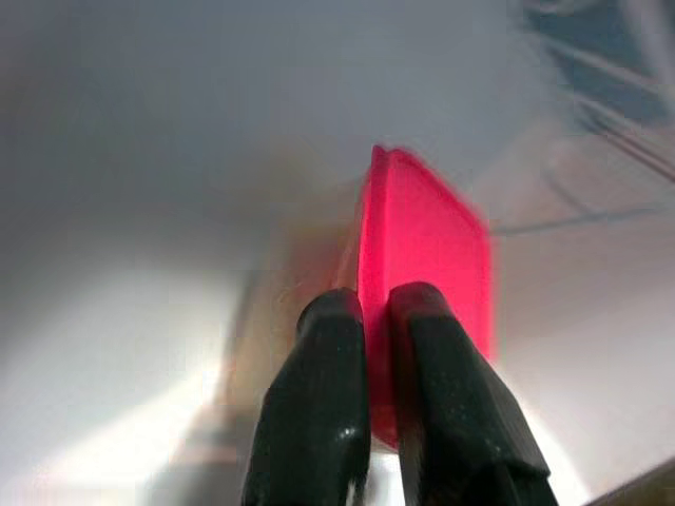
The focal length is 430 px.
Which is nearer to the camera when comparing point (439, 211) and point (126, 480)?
point (126, 480)

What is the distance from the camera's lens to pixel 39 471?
0.104 m

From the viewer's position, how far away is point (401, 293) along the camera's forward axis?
92 millimetres

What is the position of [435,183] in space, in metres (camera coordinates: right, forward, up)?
(0.033, 0.153, 0.026)

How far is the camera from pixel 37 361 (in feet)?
0.395

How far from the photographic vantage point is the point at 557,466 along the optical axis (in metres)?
0.253

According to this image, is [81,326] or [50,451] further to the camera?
[81,326]

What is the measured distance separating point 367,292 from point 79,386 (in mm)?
92

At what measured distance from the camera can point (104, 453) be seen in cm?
11.6

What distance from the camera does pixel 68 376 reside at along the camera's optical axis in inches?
4.83

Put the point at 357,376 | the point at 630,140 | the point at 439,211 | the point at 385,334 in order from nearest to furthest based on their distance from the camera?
the point at 357,376 → the point at 385,334 → the point at 439,211 → the point at 630,140

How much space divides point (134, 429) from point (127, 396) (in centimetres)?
1.1

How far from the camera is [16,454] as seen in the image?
10.3cm

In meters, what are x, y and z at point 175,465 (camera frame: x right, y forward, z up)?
(-0.049, 0.125, -0.062)

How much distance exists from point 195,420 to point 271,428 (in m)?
0.092

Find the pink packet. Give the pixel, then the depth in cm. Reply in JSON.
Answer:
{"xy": [431, 242], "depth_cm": 13.6}

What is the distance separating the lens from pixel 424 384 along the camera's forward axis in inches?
2.50
